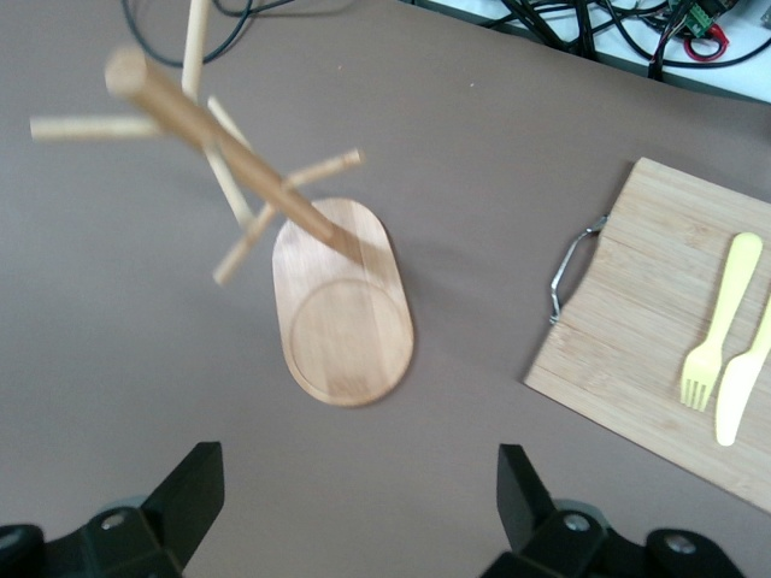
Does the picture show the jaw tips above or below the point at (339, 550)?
above
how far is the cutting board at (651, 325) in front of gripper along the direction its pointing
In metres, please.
0.248
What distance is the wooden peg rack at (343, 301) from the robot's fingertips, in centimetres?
32.4
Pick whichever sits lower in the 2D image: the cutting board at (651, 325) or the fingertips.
the fingertips
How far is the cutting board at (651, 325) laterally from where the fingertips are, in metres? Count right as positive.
0.241
